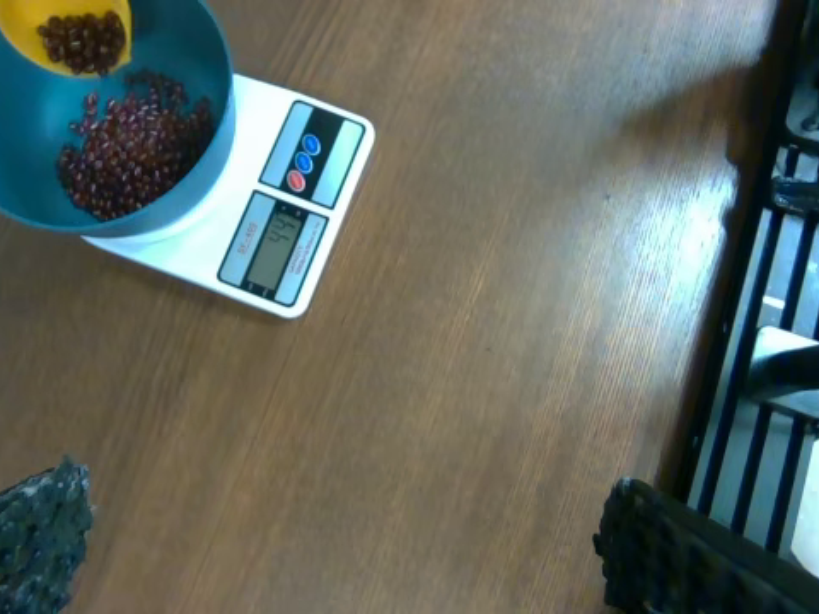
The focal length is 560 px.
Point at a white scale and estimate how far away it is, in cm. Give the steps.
Pixel: (248, 246)
Edges: (194, 283), (270, 85)
Apparent size = √((270 - 194)² + (283 - 85)²) = 212 px
Real size ≈ 15.3 cm
Distance = focal length × real size / apparent size = 560 × 15.3 / 212 = 40.4 cm
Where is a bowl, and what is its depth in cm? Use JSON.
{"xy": [17, 103], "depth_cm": 35.6}
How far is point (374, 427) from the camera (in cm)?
36.4
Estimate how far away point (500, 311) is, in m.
0.38
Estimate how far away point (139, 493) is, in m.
0.36
